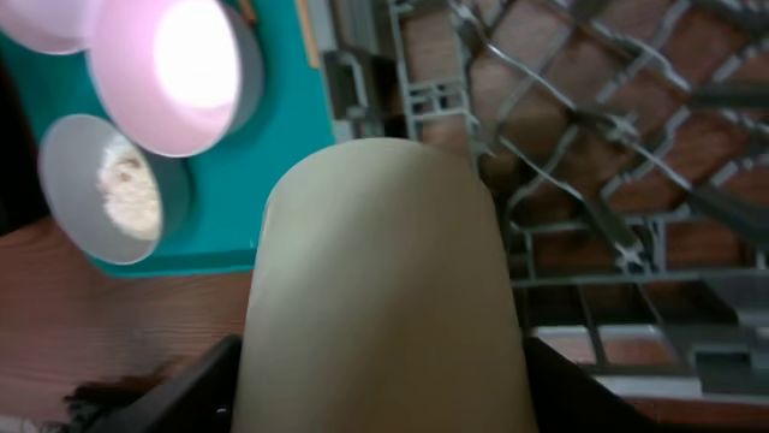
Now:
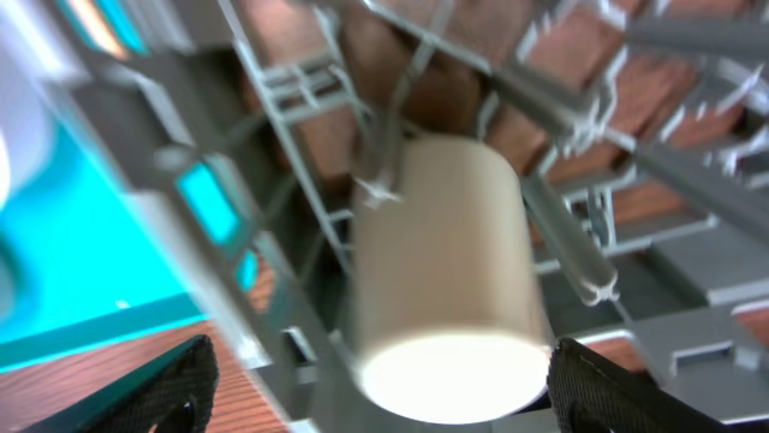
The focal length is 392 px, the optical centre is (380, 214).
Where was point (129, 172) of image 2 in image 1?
[337, 109]
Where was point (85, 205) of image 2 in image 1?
[256, 160]
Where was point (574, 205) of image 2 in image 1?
[632, 231]
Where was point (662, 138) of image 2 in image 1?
[718, 185]
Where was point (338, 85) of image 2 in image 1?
[459, 101]
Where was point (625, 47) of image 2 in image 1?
[689, 106]
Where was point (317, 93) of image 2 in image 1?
[443, 103]
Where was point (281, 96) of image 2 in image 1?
[417, 103]
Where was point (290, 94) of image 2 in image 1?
[423, 102]
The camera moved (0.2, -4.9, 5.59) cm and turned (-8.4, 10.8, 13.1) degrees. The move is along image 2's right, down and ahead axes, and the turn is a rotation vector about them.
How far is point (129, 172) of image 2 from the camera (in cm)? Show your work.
Same point in image 1: (337, 109)
Lens distortion: small
Without the rotation = (337, 109) rotated by (8.4, -10.8, -13.1) degrees = (223, 61)
Disparity in y = 61 - 172 = -111 px
Pixels from centre = 61 - 214 = -153 px
Depth = (focal length × move down - pixels from centre × move ahead) / disparity = (392 × (-4.9) - (-153) × 5.59) / (-111) = (-1920.8 - (-855.27)) / (-111) = -1065.53 / (-111) = 9.6 cm
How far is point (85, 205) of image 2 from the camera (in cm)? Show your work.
Same point in image 1: (256, 160)
Lens distortion: small
Without the rotation = (256, 160) rotated by (8.4, -10.8, -13.1) degrees = (147, 135)
Disparity in y = 135 - 205 = -70 px
Pixels from centre = 135 - 214 = -79 px
Depth = (focal length × move down - pixels from centre × move ahead) / disparity = (392 × (-4.9) - (-79) × 5.59) / (-70) = (-1920.8 - (-441.61)) / (-70) = -1479.19 / (-70) = 21.1 cm
